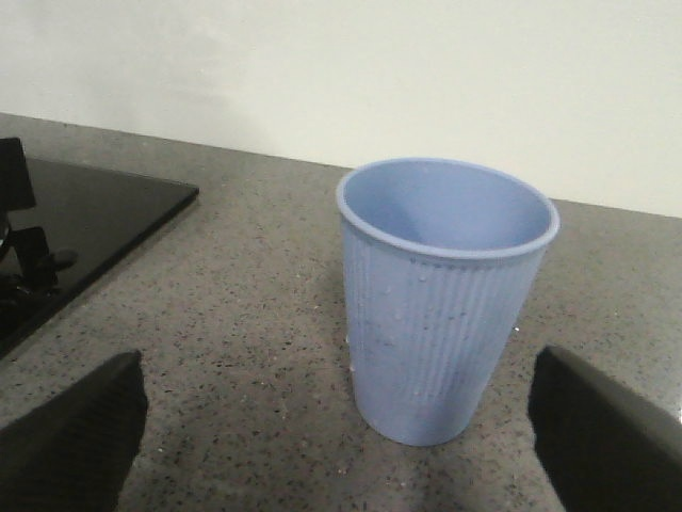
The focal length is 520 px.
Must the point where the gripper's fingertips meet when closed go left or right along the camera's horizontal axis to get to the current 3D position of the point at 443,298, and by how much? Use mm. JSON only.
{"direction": "right", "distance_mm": 32}

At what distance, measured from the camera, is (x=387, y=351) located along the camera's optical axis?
0.199 meters

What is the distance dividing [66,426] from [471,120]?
421 mm

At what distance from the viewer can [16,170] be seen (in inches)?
13.70

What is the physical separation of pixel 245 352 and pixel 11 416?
107mm

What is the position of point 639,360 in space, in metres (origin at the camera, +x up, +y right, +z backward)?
(-0.063, 0.161, -0.288)

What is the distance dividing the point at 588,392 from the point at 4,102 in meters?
0.642

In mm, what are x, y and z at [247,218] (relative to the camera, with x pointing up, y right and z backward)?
(21, -76, -406)

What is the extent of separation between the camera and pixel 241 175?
18.48 inches

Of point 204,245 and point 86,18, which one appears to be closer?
point 204,245

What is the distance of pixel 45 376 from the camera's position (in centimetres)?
25.5

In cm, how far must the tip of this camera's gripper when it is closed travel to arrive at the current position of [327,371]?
15.4

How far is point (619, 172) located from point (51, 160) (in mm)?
484

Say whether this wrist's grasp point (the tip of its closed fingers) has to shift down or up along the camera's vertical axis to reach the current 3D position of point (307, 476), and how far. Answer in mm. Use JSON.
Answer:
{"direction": "down", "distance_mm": 63}

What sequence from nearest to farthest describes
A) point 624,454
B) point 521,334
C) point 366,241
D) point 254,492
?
point 624,454 < point 366,241 < point 254,492 < point 521,334

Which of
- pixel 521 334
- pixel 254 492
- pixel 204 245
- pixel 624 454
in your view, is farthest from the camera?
pixel 204 245

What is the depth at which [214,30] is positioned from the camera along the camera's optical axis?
0.469 m

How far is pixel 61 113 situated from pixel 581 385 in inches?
23.23

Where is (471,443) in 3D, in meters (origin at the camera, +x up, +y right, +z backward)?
(-0.088, 0.056, -0.234)

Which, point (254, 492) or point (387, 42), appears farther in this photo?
point (387, 42)

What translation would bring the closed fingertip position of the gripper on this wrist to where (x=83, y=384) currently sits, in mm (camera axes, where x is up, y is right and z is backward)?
(7, -48, 22)

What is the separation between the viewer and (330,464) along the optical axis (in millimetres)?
221

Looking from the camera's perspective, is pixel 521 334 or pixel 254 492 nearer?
pixel 254 492

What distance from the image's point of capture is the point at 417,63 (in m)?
0.440

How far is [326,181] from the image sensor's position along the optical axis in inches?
18.37

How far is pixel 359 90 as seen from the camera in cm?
46.3

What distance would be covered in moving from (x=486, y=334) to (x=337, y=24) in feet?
1.110
